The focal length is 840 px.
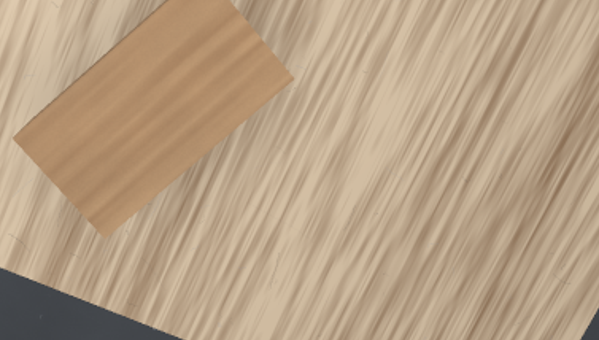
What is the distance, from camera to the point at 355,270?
404mm

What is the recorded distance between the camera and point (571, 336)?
1.407ft

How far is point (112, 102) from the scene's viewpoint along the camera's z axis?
12.73 inches

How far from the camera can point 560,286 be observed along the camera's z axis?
16.63 inches

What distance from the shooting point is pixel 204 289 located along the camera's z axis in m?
0.395

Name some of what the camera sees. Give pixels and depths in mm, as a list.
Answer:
- block [153, 104]: 326 mm
